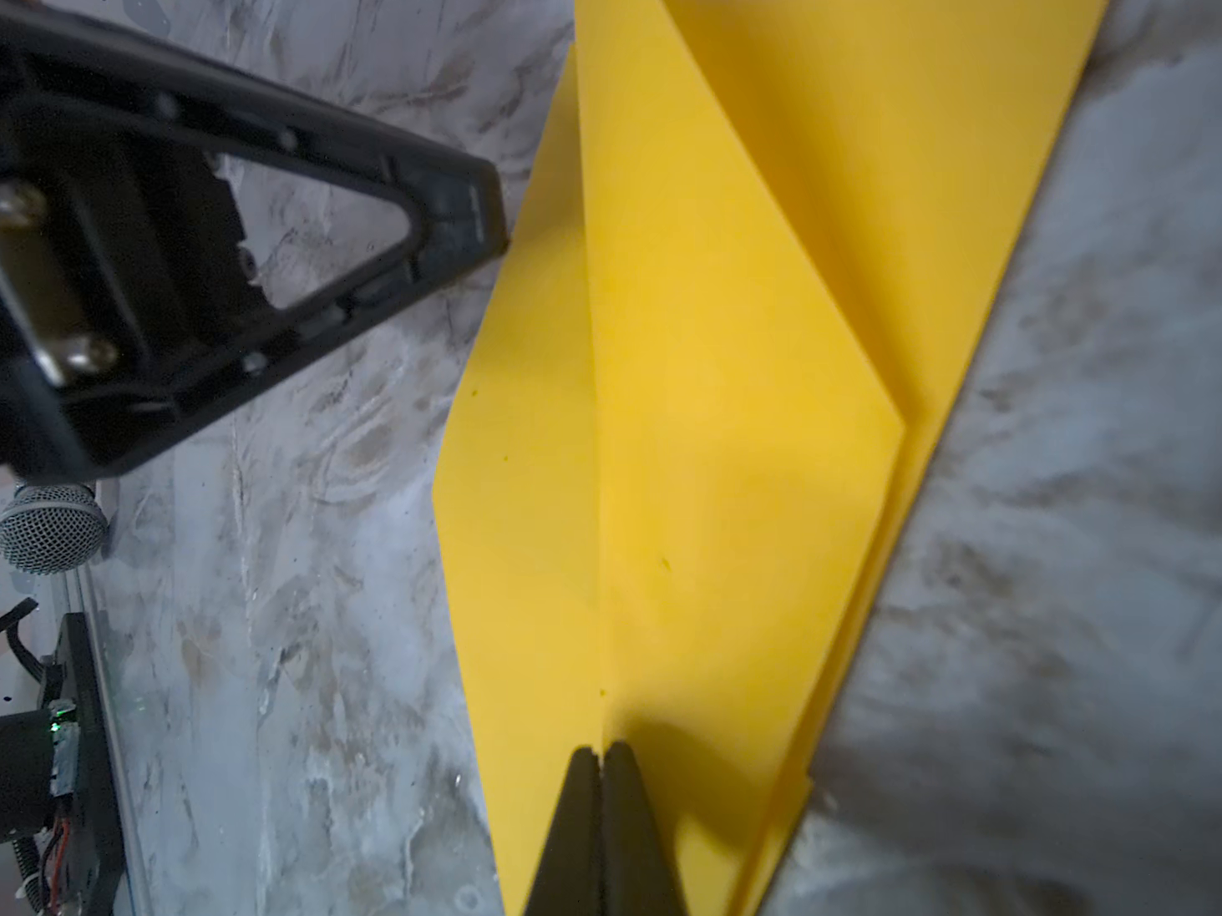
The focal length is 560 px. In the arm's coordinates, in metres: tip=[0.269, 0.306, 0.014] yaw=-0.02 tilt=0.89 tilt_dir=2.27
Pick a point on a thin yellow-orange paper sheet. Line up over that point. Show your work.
Thin yellow-orange paper sheet: pixel (795, 151)
Where the gripper would land: (617, 766)
Gap right in the picture: about 0.038 m
Gap up in the picture: about 0.091 m
Picture right, in the arm's axes = (cos(yaw), sin(yaw)) = (cos(-0.02), sin(-0.02)) = (1.000, -0.020)
Picture up, in the arm's axes = (-sin(yaw), cos(yaw)) = (0.020, 1.000)
Move = gap right * picture right + gap up * picture up = 0.038 * (1.000, -0.020) + 0.091 * (0.020, 1.000) = (0.040, 0.090) m
Goal = tip + move = (0.269, 0.306) + (0.040, 0.090) = (0.309, 0.396) m
Distance to move = sqrt(0.040^2 + 0.090^2) = 0.098 m
Lined up before moving (within 0.02 m)? 0.098 >= 0.02, so no
